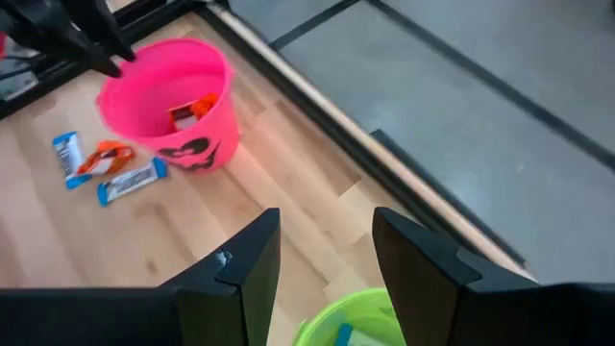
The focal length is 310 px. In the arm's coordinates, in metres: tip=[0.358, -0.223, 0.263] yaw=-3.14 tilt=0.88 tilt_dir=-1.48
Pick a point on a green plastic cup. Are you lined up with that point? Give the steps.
Green plastic cup: pixel (370, 321)
Spot straight below the gripper: (342, 292)
Offset right in the picture ≈ 0.027 m
Offset up in the picture ≈ -0.014 m
Picture right, in the arm's axes = (cos(yaw), sin(yaw)) = (cos(-3.14), sin(-3.14)) = (-1.000, -0.002)
Picture up, in the arm's axes = (-sin(yaw), cos(yaw)) = (0.002, -1.000)
Move = offset right × picture right + offset up × picture up = 0.027 × (-1.000, -0.002) + (-0.014) × (0.002, -1.000) = (-0.027, 0.014) m
Target = tip + move = (0.358, -0.223) + (-0.027, 0.014) = (0.331, -0.209) m
Distance to move = √((-0.027)² + 0.014²) = 0.030 m
Lined up (within 0.02 m)? 0.030 ≥ 0.02, so no
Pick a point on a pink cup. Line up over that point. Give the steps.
Pink cup: pixel (180, 70)
Spot straight below the gripper: (342, 292)
Offset right in the picture ≈ -0.198 m
Offset up in the picture ≈ 0.278 m
Picture right, in the arm's axes = (cos(yaw), sin(yaw)) = (cos(-3.14), sin(-3.14)) = (-1.000, -0.002)
Picture up, in the arm's axes = (-sin(yaw), cos(yaw)) = (0.002, -1.000)
Move = offset right × picture right + offset up × picture up = -0.198 × (-1.000, -0.002) + 0.278 × (0.002, -1.000) = (0.199, -0.278) m
Target = tip + move = (0.358, -0.223) + (0.199, -0.278) = (0.557, -0.501) m
Distance to move = √(0.199² + (-0.278)²) = 0.342 m
Already lined up (within 0.02 m)? 0.342 ≥ 0.02, so no
